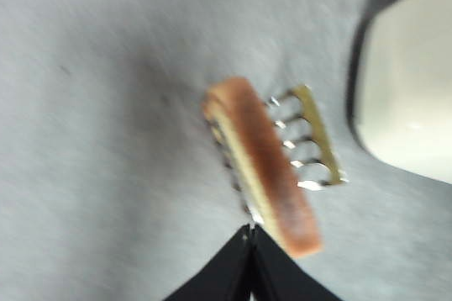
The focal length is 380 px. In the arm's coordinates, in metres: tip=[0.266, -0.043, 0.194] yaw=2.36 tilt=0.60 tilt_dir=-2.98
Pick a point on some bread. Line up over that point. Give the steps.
Bread: pixel (265, 169)
Spot straight below the gripper: (164, 225)
Offset right in the image: about 0.035 m
Offset up in the image: about 0.034 m
Image right, in the arm's axes = (cos(yaw), sin(yaw)) = (cos(2.36), sin(2.36)) = (-0.710, 0.704)
Image up, in the arm's axes = (-sin(yaw), cos(yaw)) = (-0.704, -0.710)
Move = offset right * image right + offset up * image up = 0.035 * (-0.710, 0.704) + 0.034 * (-0.704, -0.710) = (-0.049, 0.001) m
New position = tip + move = (0.266, -0.043) + (-0.049, 0.001) = (0.217, -0.042) m
Distance to move = sqrt((-0.049)^2 + 0.001^2) = 0.049 m
Lined up before the move (within 0.02 m)? 0.049 >= 0.02, so no
